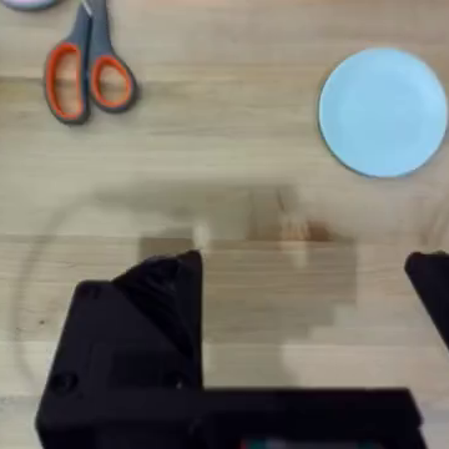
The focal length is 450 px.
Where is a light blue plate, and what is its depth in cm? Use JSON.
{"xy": [384, 116], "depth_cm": 40.6}
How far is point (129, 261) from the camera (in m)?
0.397
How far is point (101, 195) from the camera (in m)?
0.398
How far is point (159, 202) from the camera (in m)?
0.400
